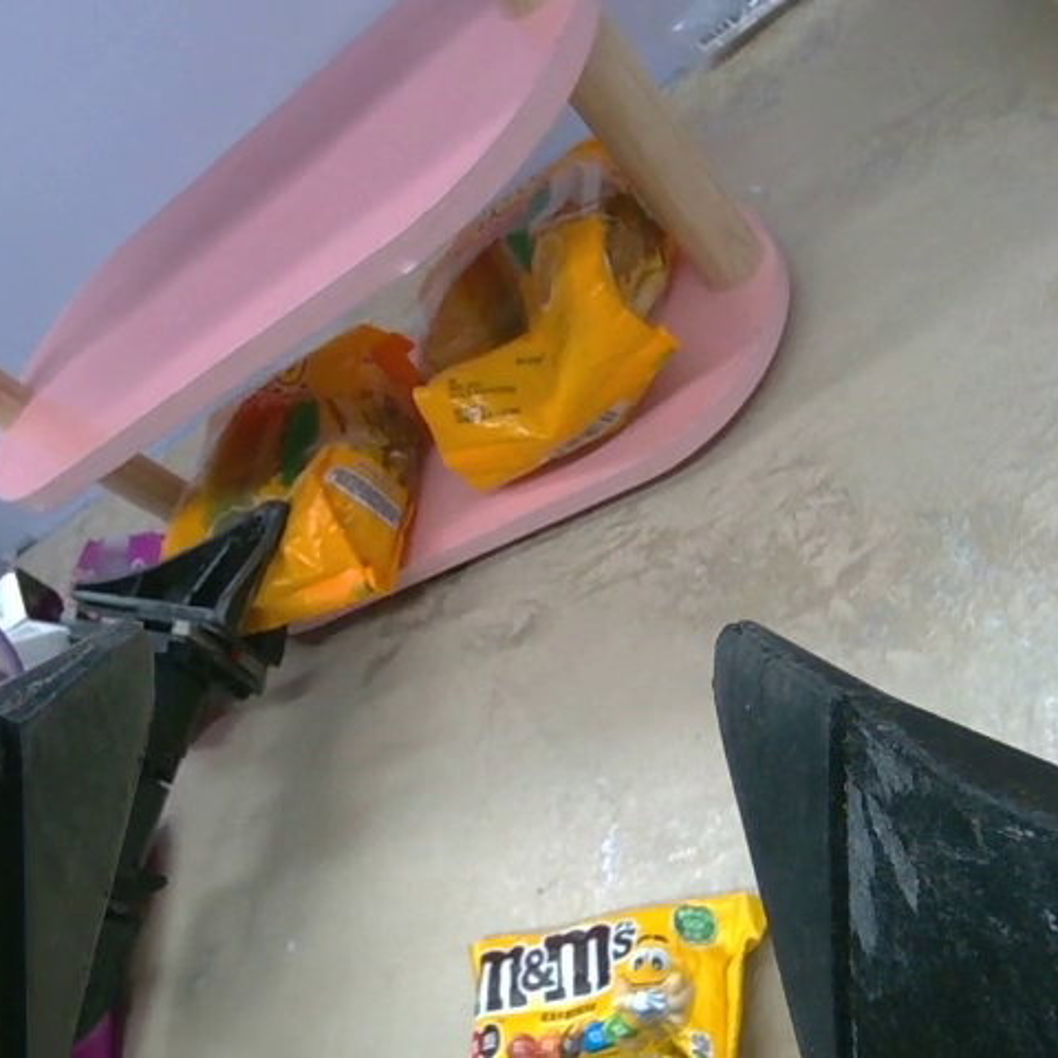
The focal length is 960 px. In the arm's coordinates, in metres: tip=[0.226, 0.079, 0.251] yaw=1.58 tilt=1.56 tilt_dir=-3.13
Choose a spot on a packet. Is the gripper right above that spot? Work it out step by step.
Packet: pixel (616, 986)
Where the gripper would land: (939, 960)
Offset right in the image ≈ -0.101 m
Offset up in the image ≈ 0.004 m
Image right, in the arm's axes = (cos(yaw), sin(yaw)) = (cos(1.58), sin(1.58)) = (-0.009, 1.000)
Image up, in the arm's axes = (-sin(yaw), cos(yaw)) = (-1.000, -0.009)
Move = offset right × image right + offset up × image up = -0.101 × (-0.009, 1.000) + 0.004 × (-1.000, -0.009) = (-0.003, -0.101) m
New position = tip + move = (0.226, 0.079) + (-0.003, -0.101) = (0.223, -0.022) m
Distance to move = √((-0.003)² + (-0.101)²) = 0.101 m
Lined up (within 0.02 m)? 0.101 ≥ 0.02, so no
